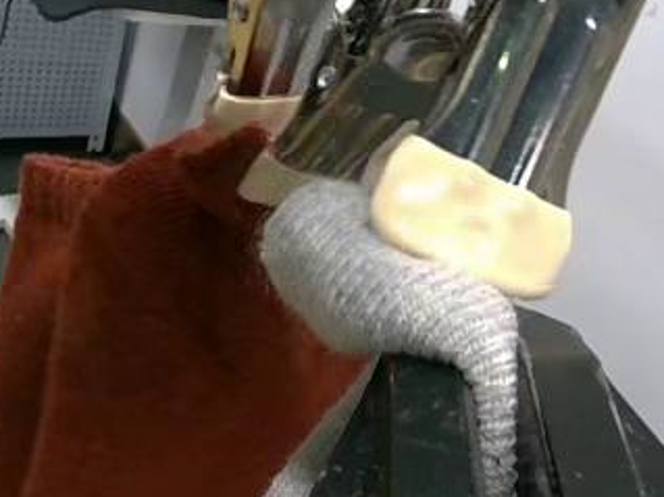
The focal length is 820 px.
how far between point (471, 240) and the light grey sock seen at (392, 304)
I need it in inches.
0.4 inches or so.

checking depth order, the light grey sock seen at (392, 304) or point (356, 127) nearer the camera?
It looks like the light grey sock seen at (392, 304) is nearer.

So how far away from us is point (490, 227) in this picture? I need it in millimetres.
Maybe 82 millimetres.

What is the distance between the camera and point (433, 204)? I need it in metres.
Around 0.080 metres.

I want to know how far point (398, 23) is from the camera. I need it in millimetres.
It's roughly 107 millimetres from the lens.

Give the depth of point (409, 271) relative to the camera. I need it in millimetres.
Estimated at 77 millimetres.

